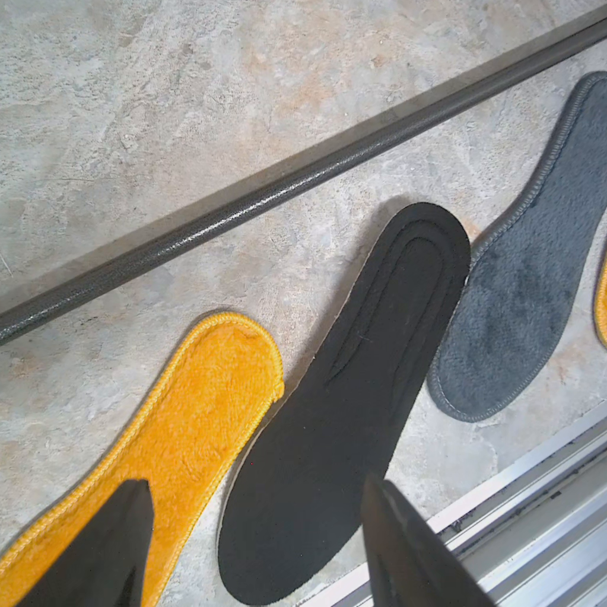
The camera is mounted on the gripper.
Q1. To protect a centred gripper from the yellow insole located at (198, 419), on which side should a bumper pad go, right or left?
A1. left

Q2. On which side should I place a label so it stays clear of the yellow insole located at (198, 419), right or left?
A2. right

